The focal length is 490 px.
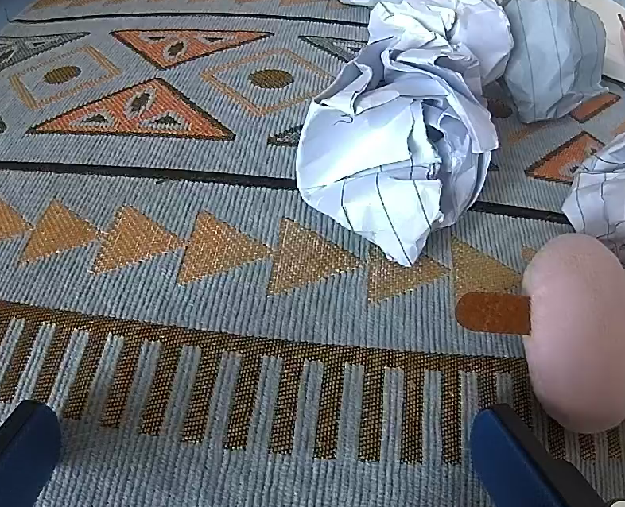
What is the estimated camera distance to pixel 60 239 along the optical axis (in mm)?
136

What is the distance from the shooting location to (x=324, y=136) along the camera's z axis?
0.130m

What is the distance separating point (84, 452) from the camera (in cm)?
9.9

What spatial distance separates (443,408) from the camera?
0.115 metres

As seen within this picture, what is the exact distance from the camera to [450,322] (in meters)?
0.130

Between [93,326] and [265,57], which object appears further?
[265,57]

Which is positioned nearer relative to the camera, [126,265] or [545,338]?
[545,338]

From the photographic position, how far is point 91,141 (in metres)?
0.164

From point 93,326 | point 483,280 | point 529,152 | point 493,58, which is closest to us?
point 93,326

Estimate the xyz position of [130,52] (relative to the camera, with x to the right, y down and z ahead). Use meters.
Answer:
(-0.084, -0.096, 0.206)

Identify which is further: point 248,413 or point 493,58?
point 493,58

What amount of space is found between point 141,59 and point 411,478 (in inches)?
7.85

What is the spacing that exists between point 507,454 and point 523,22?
153 millimetres

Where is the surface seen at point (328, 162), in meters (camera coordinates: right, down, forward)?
(0.005, -0.025, 0.132)

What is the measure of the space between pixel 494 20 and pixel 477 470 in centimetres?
14.6

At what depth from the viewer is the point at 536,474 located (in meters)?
0.076

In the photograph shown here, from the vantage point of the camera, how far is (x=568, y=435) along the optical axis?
11.2 centimetres

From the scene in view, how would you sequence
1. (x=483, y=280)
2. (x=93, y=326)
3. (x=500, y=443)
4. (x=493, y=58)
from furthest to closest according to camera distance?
(x=493, y=58), (x=483, y=280), (x=93, y=326), (x=500, y=443)

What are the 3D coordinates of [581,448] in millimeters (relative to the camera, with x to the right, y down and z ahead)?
(73, 51, 109)

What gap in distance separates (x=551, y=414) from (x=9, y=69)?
0.863 ft

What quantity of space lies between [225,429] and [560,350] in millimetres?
81

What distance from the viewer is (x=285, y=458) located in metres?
0.104

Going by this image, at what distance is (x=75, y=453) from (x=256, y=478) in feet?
0.142
